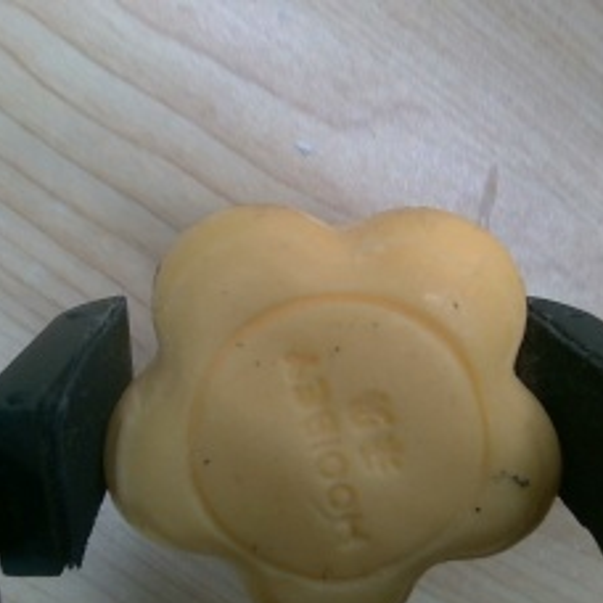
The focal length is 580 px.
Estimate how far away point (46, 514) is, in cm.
6.4
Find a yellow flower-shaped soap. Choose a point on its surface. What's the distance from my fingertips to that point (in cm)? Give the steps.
Where the fingertips would meet: pixel (332, 350), depth ~ 11.2 cm
Yellow flower-shaped soap: pixel (331, 445), depth ~ 6.4 cm
Ahead = object depth - fingertip depth = 6.4 - 11.2 = -4.8 cm
Right of the fingertips ~ -0.4 cm
Down from the fingertips ~ 0.8 cm
Total distance = sqrt(ahead**2 + right**2 + down**2) = sqrt((-4.8)**2 + (-0.4)**2 + 0.8**2) = 4.9 cm
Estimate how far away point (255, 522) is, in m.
0.067
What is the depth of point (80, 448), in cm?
7.0
